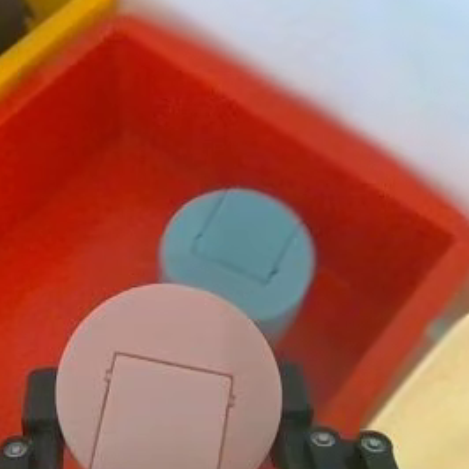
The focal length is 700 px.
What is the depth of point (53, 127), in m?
0.298
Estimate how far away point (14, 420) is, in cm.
28.1
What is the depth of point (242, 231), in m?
0.225
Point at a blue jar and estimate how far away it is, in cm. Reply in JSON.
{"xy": [238, 261], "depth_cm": 22.1}
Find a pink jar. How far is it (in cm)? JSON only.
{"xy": [170, 401], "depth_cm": 14.8}
